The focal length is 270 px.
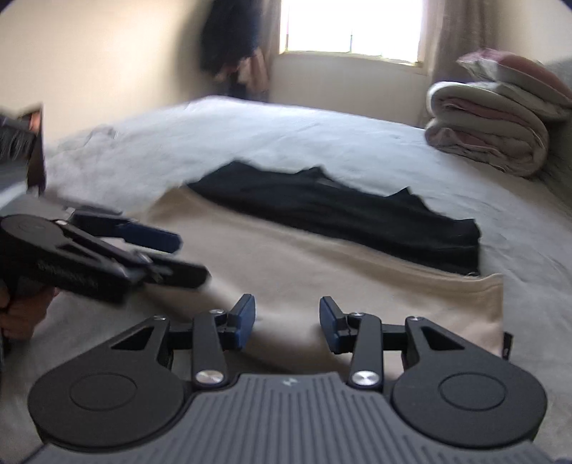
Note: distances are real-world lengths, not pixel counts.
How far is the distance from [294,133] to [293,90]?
6.166ft

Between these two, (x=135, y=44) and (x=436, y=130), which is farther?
(x=135, y=44)

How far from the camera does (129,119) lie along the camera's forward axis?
3.444 feet

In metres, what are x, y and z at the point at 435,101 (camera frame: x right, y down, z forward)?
(0.514, -0.479, 0.738)

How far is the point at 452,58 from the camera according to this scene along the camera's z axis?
4.795 feet

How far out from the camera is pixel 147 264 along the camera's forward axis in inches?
5.88

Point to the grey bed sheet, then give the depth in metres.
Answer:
(286, 135), 0.704 metres

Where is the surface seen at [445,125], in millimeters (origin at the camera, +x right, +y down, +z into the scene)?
(560, -402, 764)

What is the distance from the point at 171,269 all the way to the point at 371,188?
340mm

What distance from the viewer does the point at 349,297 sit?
180mm

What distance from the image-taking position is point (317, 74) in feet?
6.97

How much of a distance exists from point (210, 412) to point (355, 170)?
1.616ft

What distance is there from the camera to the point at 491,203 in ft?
1.33

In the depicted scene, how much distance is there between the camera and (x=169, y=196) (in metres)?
0.30

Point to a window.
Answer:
(350, 25)

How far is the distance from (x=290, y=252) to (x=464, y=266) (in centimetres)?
18.1

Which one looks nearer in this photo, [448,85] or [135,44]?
[448,85]

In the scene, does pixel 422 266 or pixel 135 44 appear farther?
pixel 135 44

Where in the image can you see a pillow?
(517, 71)

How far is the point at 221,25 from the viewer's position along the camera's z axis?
177.3cm
